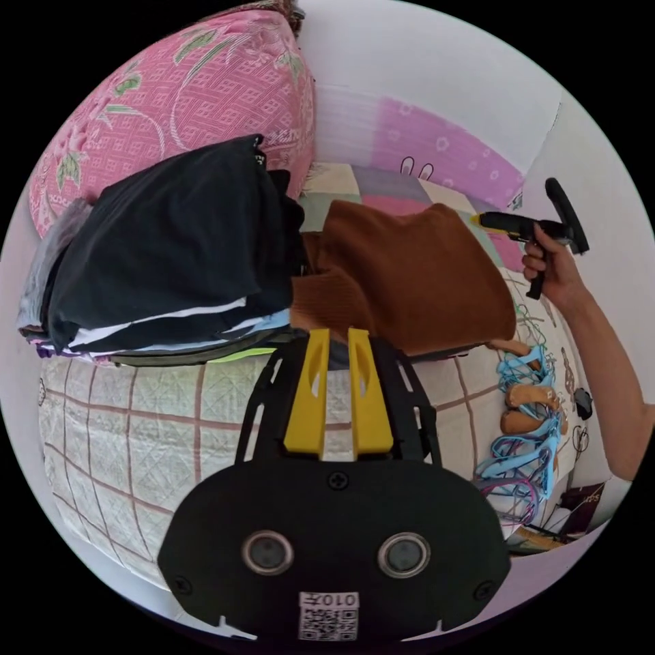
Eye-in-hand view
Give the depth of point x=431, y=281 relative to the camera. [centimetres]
approximately 27.6 cm
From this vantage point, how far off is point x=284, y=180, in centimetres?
approximately 22.9 cm
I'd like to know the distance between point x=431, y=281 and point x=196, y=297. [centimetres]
approximately 31.0 cm
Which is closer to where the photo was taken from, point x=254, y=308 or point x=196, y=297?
point x=196, y=297
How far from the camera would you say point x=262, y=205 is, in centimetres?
approximately 14.0 cm
